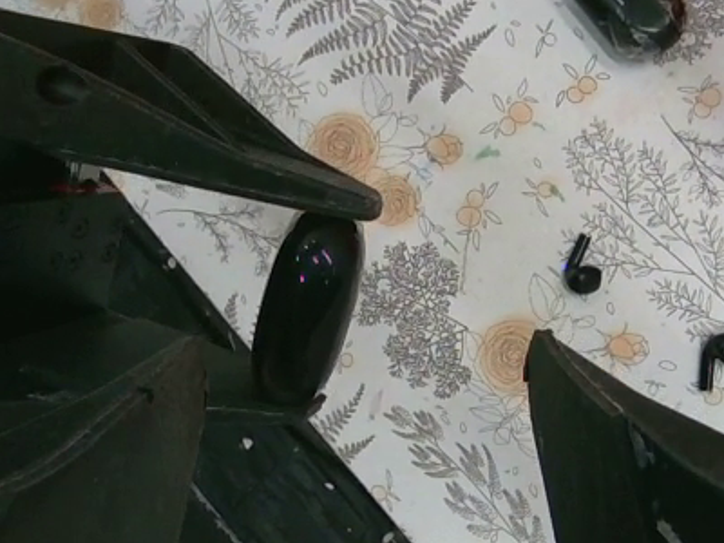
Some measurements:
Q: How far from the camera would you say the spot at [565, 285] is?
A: The depth is 367 millimetres.
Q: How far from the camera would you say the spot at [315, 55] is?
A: The depth is 399 millimetres.
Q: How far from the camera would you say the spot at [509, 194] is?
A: The depth is 374 millimetres.
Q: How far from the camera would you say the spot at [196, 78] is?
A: The depth is 199 millimetres.
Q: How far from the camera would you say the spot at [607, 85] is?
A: The depth is 365 millimetres.
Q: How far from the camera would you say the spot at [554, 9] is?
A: The depth is 372 millimetres.
